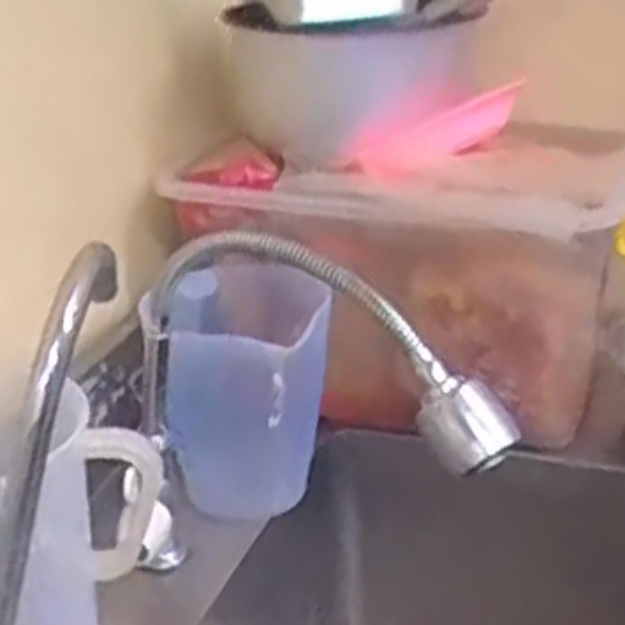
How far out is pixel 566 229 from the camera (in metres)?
0.817

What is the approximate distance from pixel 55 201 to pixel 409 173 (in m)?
0.320

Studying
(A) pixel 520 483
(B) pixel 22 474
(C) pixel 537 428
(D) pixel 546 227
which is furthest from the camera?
(A) pixel 520 483

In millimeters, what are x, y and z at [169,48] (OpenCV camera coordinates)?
(-121, -224, 925)

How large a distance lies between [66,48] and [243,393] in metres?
0.347

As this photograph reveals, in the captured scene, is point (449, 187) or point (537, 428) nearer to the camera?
point (449, 187)

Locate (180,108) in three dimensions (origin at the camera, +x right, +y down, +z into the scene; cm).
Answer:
(-11.5, -17.8, 94.8)

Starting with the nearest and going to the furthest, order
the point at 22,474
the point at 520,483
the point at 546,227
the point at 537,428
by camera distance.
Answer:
the point at 22,474 → the point at 546,227 → the point at 537,428 → the point at 520,483

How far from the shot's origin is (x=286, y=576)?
1.042 meters

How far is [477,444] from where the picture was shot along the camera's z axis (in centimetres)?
59.2

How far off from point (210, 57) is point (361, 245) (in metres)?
0.228

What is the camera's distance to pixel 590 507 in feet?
3.293

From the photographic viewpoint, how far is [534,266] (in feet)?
2.729

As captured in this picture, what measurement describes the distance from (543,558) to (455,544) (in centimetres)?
10.1

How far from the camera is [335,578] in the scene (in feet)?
3.430

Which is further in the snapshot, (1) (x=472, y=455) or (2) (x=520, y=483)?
(2) (x=520, y=483)

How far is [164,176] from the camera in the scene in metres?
0.944

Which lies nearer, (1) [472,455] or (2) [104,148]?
(1) [472,455]

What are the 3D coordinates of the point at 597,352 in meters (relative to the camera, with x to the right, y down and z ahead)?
(0.252, 0.036, 0.944)

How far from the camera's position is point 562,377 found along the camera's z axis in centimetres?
89.9

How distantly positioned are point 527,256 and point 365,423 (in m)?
0.239

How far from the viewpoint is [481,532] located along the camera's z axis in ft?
3.679

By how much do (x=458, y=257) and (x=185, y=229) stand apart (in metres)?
0.266
